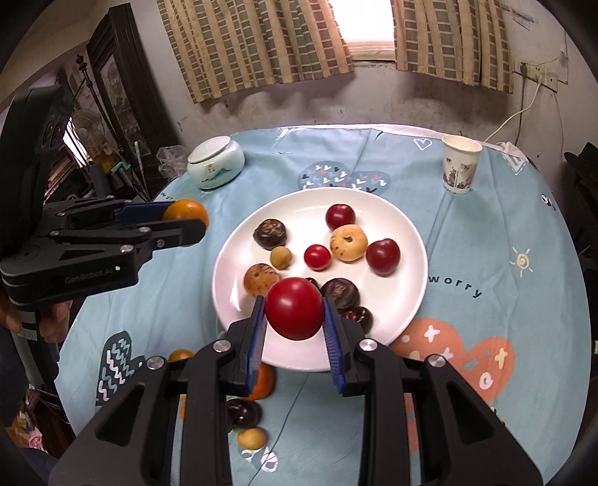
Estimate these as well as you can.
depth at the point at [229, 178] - 0.47 m
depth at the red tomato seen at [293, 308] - 0.10 m
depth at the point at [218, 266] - 0.28 m
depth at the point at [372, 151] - 0.42 m
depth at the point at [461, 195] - 0.30 m
